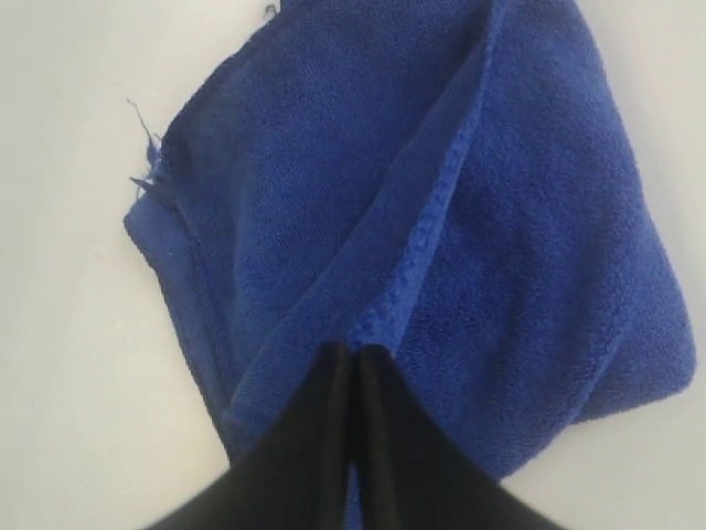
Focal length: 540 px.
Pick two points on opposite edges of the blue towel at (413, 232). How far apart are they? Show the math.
Real size ≈ 17.5 cm
Edge pixels: (172, 316), (632, 156)
Size in pixels = sqrt((632 - 172)^2 + (316 - 156)^2) = 487 px
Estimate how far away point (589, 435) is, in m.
0.18
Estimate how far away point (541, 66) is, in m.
0.17
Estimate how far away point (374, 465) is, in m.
0.07
